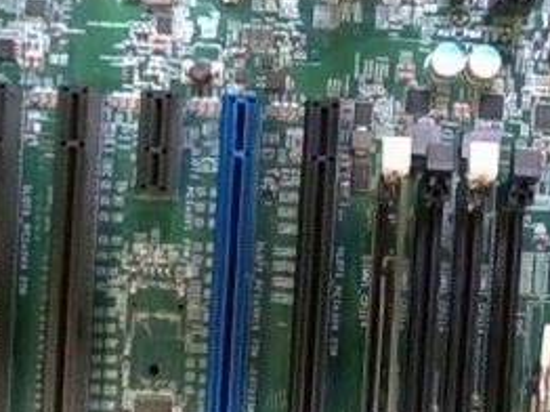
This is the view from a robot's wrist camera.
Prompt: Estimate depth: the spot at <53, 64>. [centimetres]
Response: 21.6 centimetres

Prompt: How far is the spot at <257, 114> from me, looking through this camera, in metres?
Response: 0.206 metres

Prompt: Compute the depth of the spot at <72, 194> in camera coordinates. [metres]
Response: 0.205 metres

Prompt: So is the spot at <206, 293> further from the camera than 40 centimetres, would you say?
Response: nope

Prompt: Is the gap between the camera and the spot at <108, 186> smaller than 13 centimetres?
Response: nope

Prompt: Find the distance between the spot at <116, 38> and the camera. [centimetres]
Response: 21.6 centimetres

